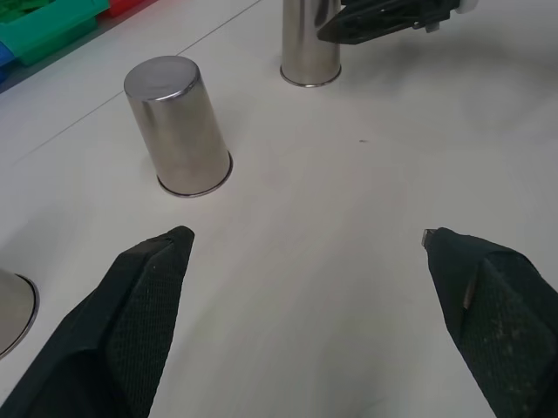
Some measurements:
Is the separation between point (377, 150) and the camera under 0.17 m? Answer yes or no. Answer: No.
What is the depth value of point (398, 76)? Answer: 32.3 cm.
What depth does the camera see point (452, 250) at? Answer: 8.5 cm.
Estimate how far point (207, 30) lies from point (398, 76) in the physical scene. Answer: 22.6 cm.
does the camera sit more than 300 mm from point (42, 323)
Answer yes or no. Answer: No.
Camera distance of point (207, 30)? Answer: 39.9 cm.
